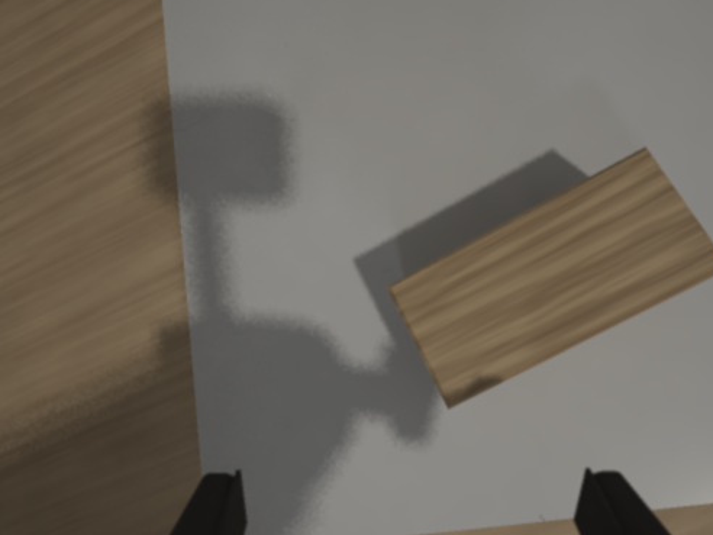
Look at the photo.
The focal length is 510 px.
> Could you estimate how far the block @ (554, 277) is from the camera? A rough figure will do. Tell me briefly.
Approximately 15 centimeters.
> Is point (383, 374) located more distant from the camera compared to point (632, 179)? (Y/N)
Y
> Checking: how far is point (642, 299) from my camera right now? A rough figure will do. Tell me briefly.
Around 15 centimeters.
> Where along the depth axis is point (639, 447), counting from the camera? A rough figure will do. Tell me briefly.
Close to 18 centimeters.
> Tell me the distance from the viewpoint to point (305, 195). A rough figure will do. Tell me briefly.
The depth is 23 centimeters.
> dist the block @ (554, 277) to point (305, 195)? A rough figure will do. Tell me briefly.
Around 12 centimeters.
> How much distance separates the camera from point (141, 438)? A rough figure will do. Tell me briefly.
Close to 23 centimeters.
